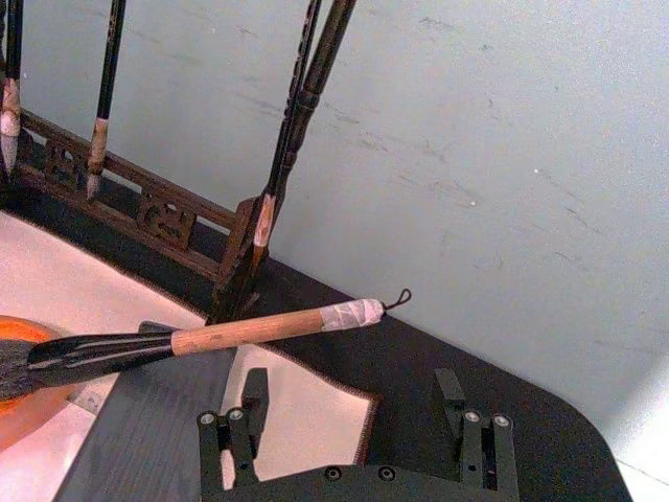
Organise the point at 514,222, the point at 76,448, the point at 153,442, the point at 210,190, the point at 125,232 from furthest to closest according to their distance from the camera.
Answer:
the point at 210,190, the point at 514,222, the point at 125,232, the point at 76,448, the point at 153,442

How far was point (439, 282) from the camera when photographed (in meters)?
0.446

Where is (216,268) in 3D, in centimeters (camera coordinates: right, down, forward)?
(-8.9, 1.3, 31.7)

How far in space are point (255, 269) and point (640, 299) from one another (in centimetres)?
37.3

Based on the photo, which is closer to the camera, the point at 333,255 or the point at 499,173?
the point at 499,173

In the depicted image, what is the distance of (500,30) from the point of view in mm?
352

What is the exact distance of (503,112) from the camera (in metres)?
0.373

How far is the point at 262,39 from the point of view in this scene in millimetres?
408

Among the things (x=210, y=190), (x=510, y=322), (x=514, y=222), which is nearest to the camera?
(x=514, y=222)

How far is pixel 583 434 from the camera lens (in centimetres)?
40.1

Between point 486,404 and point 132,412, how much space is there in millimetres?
313

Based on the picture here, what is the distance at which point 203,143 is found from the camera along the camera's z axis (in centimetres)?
46.5

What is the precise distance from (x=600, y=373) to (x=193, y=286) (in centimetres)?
42.9

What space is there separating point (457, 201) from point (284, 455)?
0.280 m

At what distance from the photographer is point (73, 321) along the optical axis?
30.1 cm

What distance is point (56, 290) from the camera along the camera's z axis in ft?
1.047

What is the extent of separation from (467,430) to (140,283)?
30.9cm

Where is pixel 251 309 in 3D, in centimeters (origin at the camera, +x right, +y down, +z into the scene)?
(-7.3, 5.2, 37.2)

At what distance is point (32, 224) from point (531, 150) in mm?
461

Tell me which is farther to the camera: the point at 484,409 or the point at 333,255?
the point at 333,255

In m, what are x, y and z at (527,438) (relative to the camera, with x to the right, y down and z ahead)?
(0.175, 0.168, 0.366)

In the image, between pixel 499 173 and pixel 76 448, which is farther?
pixel 499 173

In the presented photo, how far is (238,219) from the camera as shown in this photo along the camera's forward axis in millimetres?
293
